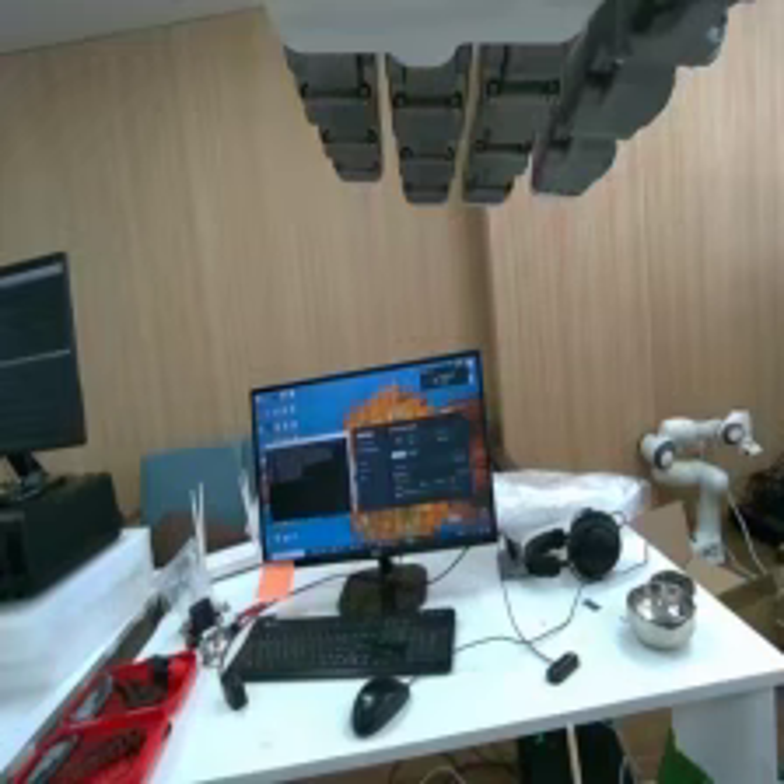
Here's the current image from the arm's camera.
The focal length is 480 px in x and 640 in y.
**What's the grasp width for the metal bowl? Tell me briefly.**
Approximately 4.2 in.

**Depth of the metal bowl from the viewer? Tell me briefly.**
31.2 in.

